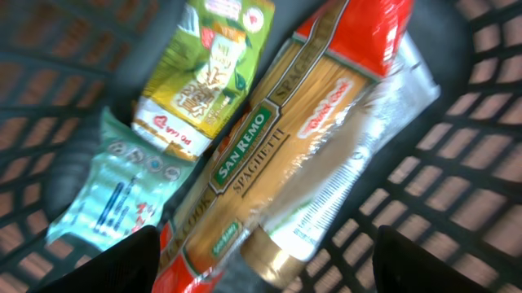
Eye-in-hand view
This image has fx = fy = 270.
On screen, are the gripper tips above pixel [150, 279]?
yes
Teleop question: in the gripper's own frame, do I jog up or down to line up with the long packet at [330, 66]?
up
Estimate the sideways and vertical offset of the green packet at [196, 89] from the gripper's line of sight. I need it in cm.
left 4.7, up 2.5
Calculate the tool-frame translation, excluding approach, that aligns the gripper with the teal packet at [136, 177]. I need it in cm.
left 10.2, down 4.5
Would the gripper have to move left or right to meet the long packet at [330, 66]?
right
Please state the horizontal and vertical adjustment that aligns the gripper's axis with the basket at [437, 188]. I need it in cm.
right 12.3, down 3.4
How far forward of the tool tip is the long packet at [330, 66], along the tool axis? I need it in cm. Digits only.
11.8
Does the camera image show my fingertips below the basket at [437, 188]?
yes
